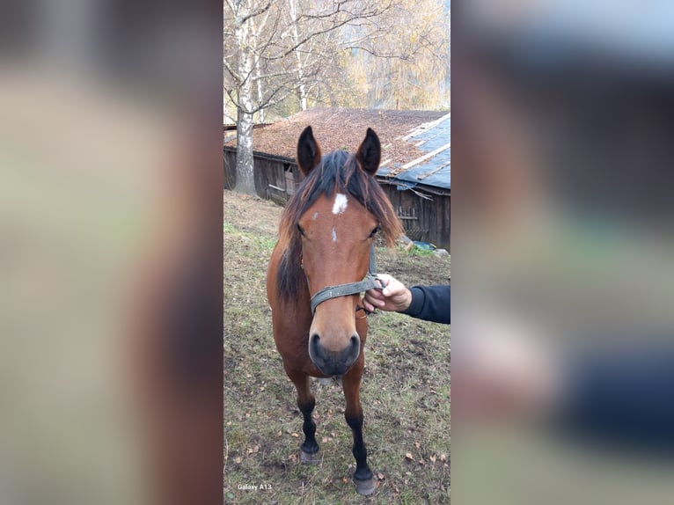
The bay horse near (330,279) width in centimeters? about 54 cm
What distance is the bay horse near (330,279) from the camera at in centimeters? about 193 cm
